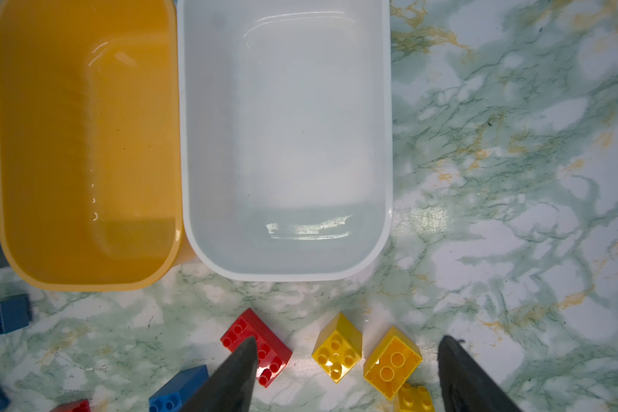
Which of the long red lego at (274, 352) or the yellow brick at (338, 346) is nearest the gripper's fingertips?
yellow brick
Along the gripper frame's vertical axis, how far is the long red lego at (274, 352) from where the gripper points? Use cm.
down by 13.4
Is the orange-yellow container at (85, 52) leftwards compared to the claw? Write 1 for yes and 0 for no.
1
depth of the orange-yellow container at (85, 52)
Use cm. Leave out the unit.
25.2
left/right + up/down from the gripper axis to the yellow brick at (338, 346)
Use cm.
left by 0.5, down by 10.4
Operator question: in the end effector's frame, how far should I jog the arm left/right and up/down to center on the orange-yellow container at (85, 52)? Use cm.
left by 26.3, up by 10.9
